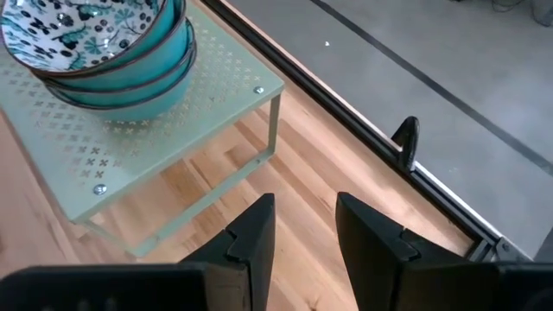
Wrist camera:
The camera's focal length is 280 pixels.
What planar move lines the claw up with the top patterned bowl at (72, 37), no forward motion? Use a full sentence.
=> In the wrist camera view, aligning the jaws with the top patterned bowl takes a move of 175 millimeters left and 67 millimeters up.
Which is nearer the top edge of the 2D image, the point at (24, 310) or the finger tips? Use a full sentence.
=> The finger tips are nearer the top of the 2D image than the point at (24, 310).
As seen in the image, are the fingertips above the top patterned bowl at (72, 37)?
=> No.
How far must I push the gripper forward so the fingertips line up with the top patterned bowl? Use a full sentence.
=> The approach-axis offset between the TCP and the top patterned bowl is 140 millimeters.
